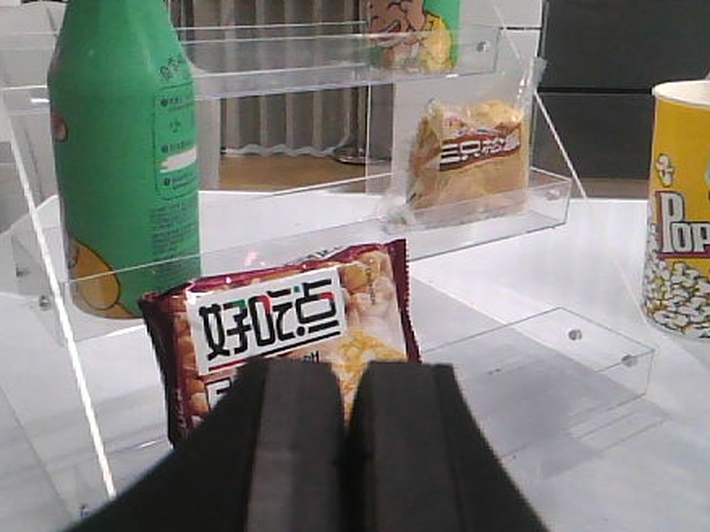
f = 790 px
real distance the green bottle seen at (123, 112) to the maroon cracker packet seen at (295, 330): 12.6cm
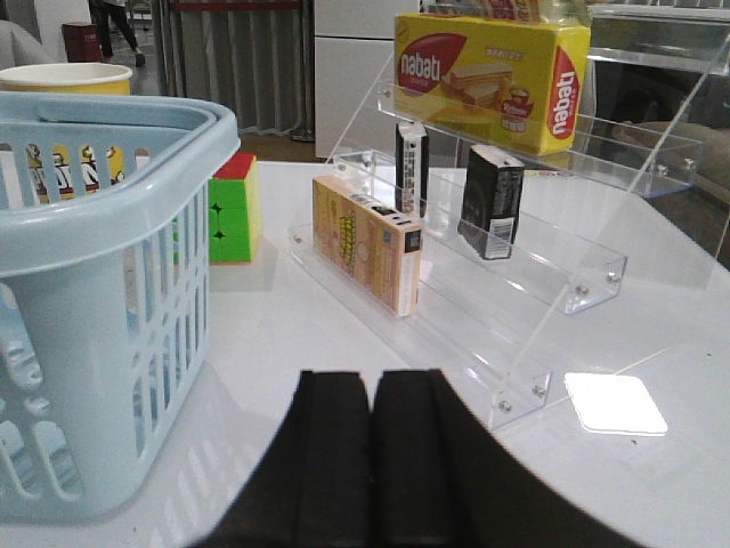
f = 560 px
real distance the yellow Nabati box seen at (491, 74) to the tissue seen at (491, 200): 11.5cm
